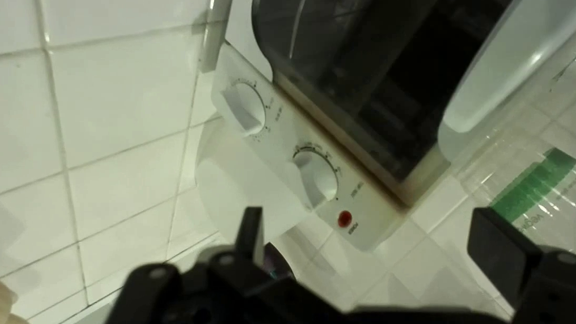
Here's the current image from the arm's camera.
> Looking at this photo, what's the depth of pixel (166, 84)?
0.312 m
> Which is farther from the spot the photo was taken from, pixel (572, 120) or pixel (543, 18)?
pixel (572, 120)
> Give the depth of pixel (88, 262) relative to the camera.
0.425 m
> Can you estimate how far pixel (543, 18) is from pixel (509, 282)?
0.097 m
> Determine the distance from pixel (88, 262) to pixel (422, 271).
0.415 m
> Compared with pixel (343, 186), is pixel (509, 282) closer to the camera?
yes
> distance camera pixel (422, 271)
0.520 m
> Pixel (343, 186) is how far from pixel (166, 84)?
0.166 m
